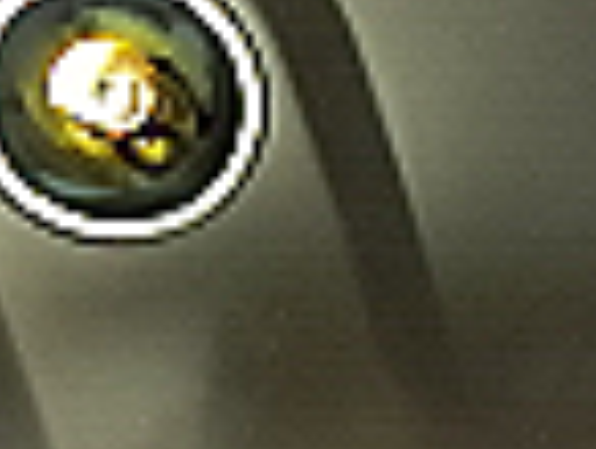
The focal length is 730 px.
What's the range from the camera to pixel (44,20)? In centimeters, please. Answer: 15.0 cm
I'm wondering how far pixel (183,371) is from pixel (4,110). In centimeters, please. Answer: 6.2 cm
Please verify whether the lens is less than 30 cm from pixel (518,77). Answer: yes
